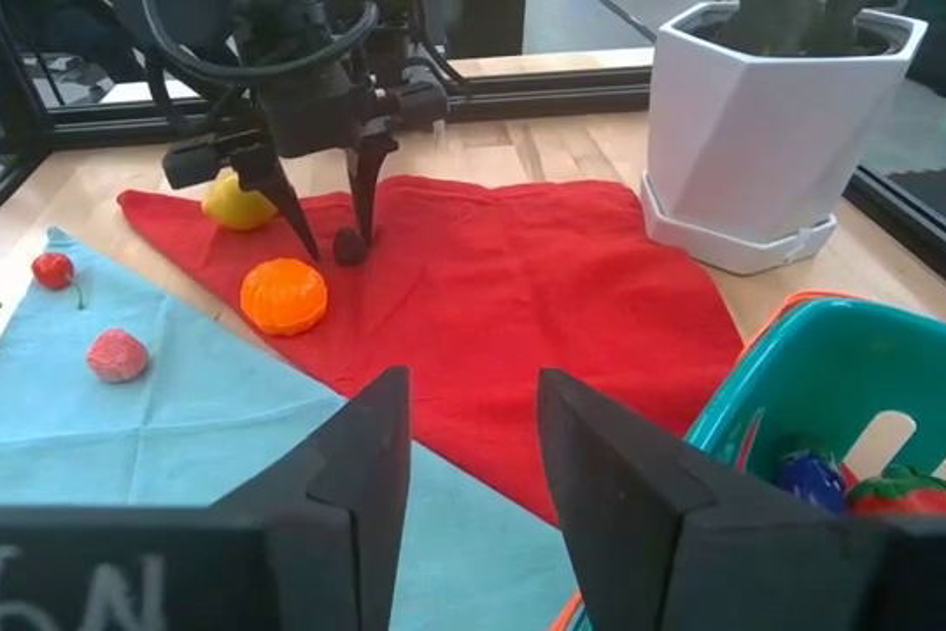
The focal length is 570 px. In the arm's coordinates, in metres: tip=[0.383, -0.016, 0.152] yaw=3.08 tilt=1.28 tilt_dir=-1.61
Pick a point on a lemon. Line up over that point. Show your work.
Lemon: at (237, 209)
Going straight down, the gripper lands: below the picture
Offset right in the picture ≈ -0.152 m
Offset up in the picture ≈ 0.310 m
Picture right, in the arm's axes = (cos(yaw), sin(yaw)) = (cos(3.08), sin(3.08)) = (-0.998, 0.062)
Picture up, in the arm's axes = (-sin(yaw), cos(yaw)) = (-0.062, -0.998)
Move = offset right × picture right + offset up × picture up = -0.152 × (-0.998, 0.062) + 0.310 × (-0.062, -0.998) = (0.132, -0.319) m
Target = tip + move = (0.383, -0.016) + (0.132, -0.319) = (0.515, -0.335) m
Distance to move = √(0.132² + (-0.319)²) = 0.345 m
Lined up to begin with (within 0.02 m)? 0.345 ≥ 0.02, so no
